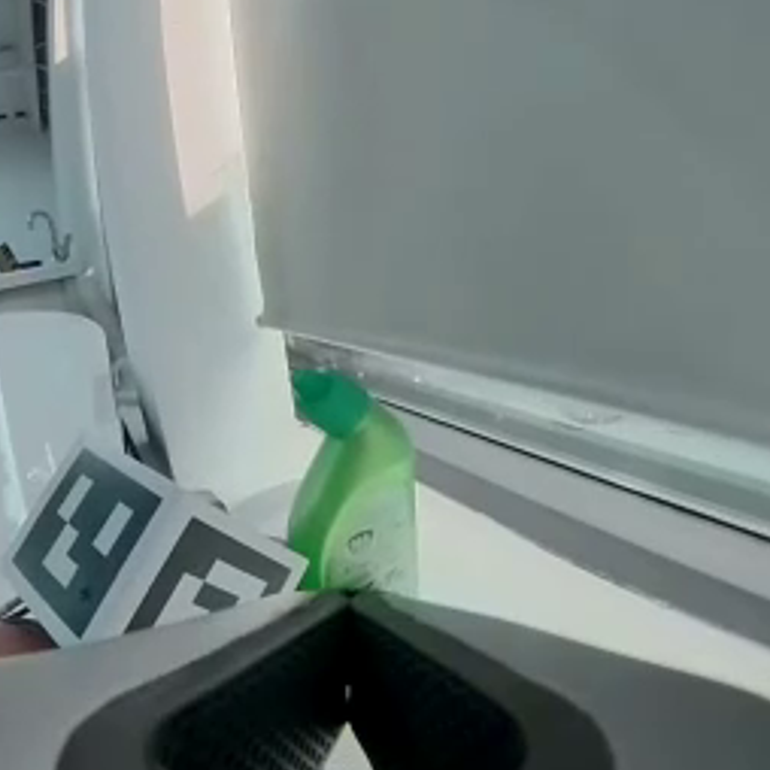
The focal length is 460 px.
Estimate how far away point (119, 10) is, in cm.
44.8
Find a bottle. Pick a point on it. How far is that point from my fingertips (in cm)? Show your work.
Where the fingertips would meet: pixel (318, 587), depth: about 10.7 cm
Bottle: pixel (353, 519), depth: about 24.5 cm
Ahead = object depth - fingertip depth = 24.5 - 10.7 = 13.8 cm
Right of the fingertips: about 1.1 cm
Down from the fingertips: about 2.8 cm
Distance = sqrt(ahead^2 + right^2 + down^2) = sqrt(13.8^2 + 1.1^2 + 2.8^2) = 14.1 cm
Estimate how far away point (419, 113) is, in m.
0.29
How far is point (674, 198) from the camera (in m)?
0.17
